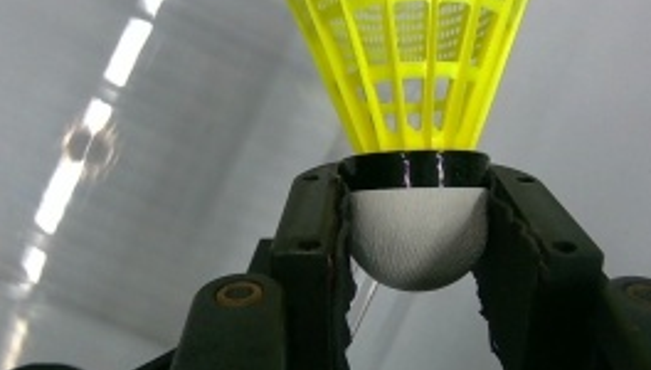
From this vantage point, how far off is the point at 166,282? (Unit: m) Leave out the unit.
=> 0.251
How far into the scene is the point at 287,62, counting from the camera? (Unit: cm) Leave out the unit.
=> 24.5
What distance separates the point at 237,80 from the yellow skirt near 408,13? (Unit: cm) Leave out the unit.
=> 16.9
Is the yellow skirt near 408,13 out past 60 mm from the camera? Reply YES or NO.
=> YES.
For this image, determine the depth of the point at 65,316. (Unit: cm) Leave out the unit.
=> 25.0
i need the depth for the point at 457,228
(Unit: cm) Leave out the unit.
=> 9.1
